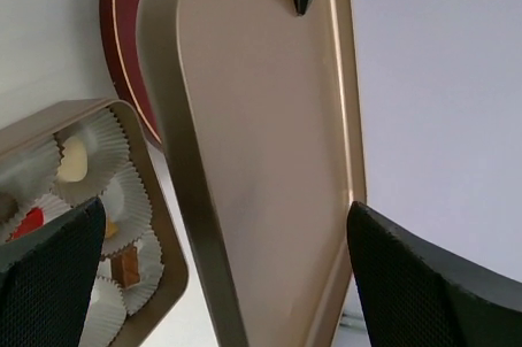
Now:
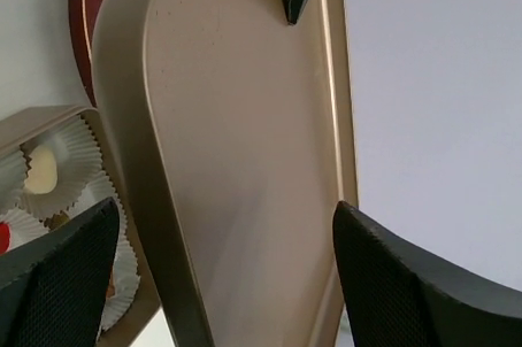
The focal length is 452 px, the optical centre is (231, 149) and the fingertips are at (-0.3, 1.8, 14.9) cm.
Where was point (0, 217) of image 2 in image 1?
[35, 201]
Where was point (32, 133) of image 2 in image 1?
[64, 124]
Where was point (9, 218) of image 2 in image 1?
[43, 203]
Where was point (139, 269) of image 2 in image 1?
[164, 258]
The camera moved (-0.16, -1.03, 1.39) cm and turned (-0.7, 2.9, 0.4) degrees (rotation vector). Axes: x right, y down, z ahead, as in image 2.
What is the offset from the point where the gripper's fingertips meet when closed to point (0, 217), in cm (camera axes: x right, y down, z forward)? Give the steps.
In image 1: (35, 201)
Lens distortion: small
Without the rotation = (35, 201) rotated by (0.7, -2.9, -0.4) degrees = (8, 198)
Parallax in y = 198 − 217 = -19 px
Pixels from centre = 198 − 149 = 49 px
Depth = (focal length × move down − pixels from centre × move ahead) / parallax = (452 × (-1.03) − 49 × 1.39) / (-19) = (-465.56 − 68.11) / (-19) = -533.67 / (-19) = 28.1 cm
Right of the camera ≈ -14.5 cm
Down from the camera ≈ 4.3 cm
Offset = (right, down, depth) − fingertips = (-14.5, 4.3, 28.1) − (-0.3, 1.8, 14.9) = (-14.2, 2.5, 13.2) cm
Is that point where the fingertips would close? no
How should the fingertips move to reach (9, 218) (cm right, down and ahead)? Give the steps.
In image 1: (43, 203)
Lens distortion: small
Without the rotation = (43, 203) rotated by (0.7, -2.9, -0.4) degrees = (16, 200)
Parallax in y = 200 − 218 = -18 px
Pixels from centre = 200 − 149 = 51 px
Depth = (focal length × move down − pixels from centre × move ahead) / parallax = (452 × (-1.03) − 51 × 1.39) / (-18) = (-465.56 − 70.89) / (-18) = -536.45 / (-18) = 29.8 cm
Right of the camera ≈ -14.8 cm
Down from the camera ≈ 4.6 cm
Offset = (right, down, depth) − fingertips = (-14.8, 4.6, 29.8) − (-0.3, 1.8, 14.9) = (-14.5, 2.8, 14.9) cm
Is that point where the fingertips would close? no
